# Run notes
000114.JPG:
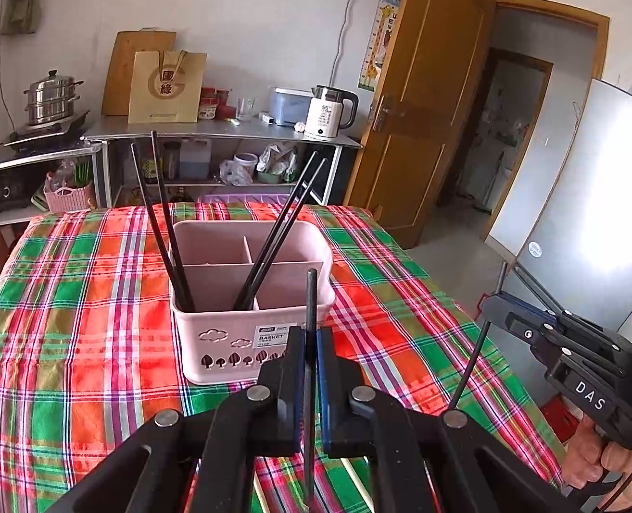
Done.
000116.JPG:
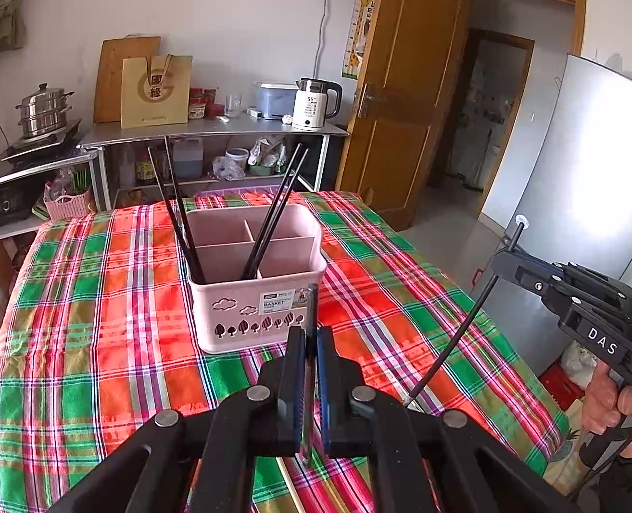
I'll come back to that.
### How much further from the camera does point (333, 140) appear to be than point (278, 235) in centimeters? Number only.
100.9

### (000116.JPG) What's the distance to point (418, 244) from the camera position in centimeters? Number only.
208.0

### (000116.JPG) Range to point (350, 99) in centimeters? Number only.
170.1

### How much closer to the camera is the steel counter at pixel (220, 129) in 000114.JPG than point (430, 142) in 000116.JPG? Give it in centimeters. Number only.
67.6

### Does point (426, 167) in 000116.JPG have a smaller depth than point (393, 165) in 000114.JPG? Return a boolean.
false

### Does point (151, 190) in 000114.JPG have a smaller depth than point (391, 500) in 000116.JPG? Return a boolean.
false

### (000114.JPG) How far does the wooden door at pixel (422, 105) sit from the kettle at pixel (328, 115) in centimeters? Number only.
58.0

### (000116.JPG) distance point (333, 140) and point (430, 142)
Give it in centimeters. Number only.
79.6

